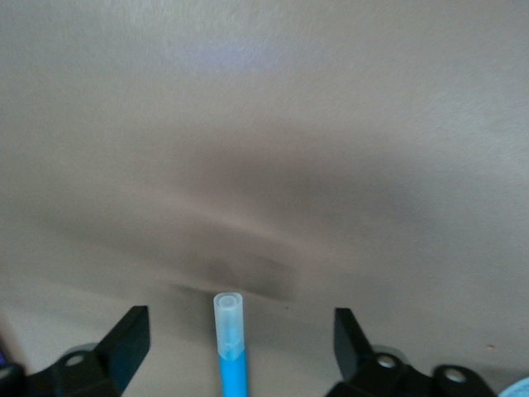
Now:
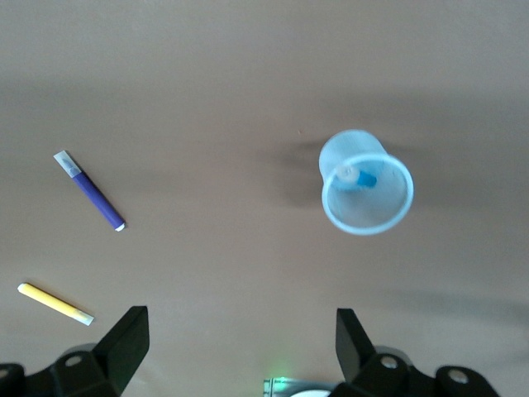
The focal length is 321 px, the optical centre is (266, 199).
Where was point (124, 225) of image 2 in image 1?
out of view
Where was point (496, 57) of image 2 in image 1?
out of view
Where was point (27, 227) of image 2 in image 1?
out of view
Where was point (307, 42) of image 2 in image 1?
out of view
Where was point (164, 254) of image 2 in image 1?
out of view
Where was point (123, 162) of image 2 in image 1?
[89, 295]
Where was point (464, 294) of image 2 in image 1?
out of view
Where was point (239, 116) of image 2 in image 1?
[399, 288]
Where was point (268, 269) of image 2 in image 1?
out of view
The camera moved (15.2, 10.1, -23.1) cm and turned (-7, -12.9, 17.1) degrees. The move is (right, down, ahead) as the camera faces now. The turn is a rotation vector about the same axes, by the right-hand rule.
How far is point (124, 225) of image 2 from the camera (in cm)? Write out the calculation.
In image 1: out of view, so can't triangulate
Depth: about 47.4 cm
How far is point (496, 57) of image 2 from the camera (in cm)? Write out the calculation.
In image 1: out of view, so can't triangulate
Depth: about 34.0 cm
